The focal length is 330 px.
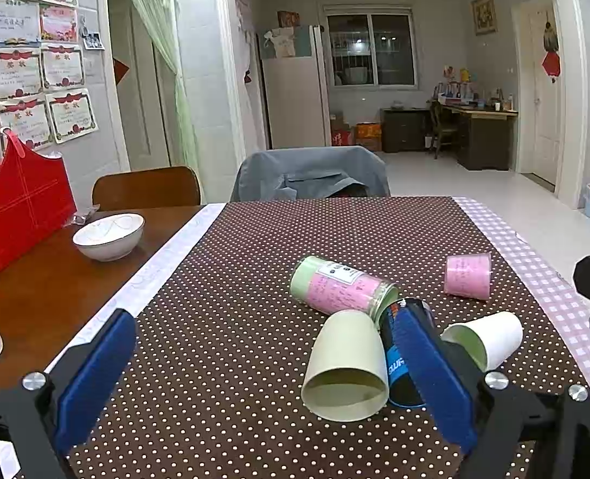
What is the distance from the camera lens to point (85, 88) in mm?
1147

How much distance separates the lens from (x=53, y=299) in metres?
0.492

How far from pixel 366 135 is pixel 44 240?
468.9 cm

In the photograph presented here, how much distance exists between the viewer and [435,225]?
67.2 cm

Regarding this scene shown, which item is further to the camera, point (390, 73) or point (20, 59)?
point (390, 73)

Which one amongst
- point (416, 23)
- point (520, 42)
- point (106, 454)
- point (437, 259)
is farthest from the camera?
point (416, 23)

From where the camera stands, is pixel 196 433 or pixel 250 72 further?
pixel 250 72

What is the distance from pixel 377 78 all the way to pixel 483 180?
7.931ft

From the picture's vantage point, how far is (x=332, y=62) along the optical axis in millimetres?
4569

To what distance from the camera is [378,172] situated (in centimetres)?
104.7

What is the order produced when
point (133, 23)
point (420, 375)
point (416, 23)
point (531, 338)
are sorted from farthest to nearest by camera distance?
point (416, 23) > point (133, 23) > point (531, 338) > point (420, 375)

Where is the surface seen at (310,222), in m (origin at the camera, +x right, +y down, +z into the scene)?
(0.035, -0.037, 0.734)

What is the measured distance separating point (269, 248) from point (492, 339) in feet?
1.451

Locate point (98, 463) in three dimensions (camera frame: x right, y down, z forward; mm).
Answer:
(-182, 224, 229)

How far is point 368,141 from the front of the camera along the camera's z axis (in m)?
4.811

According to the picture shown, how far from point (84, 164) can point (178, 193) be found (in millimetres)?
569

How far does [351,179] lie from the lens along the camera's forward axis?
105.0 cm

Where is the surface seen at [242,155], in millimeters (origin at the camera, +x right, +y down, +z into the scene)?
(-394, -637, 2462)

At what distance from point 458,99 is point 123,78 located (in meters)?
4.524

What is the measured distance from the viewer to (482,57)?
12.125 ft

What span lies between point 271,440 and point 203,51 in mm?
2483

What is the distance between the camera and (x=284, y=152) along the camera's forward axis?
1100 mm

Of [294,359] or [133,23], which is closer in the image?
[294,359]
